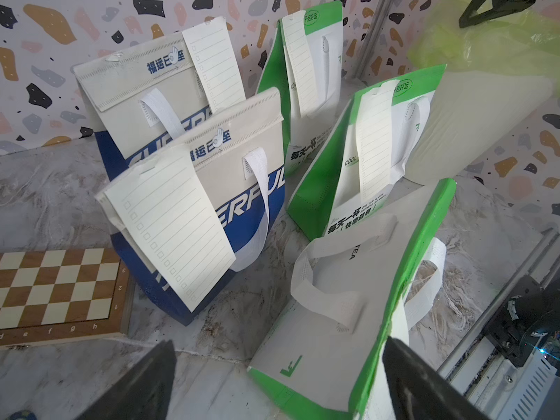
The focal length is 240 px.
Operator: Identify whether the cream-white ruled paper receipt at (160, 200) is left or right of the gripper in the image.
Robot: left
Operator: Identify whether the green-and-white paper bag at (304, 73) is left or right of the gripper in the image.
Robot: right
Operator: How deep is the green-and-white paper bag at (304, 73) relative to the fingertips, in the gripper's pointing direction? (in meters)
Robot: about 0.399 meters
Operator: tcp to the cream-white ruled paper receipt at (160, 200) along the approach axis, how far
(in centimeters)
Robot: about 10.4 centimeters
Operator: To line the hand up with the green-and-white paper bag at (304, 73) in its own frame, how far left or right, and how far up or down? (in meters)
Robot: 0.041 meters right, 0.113 meters up
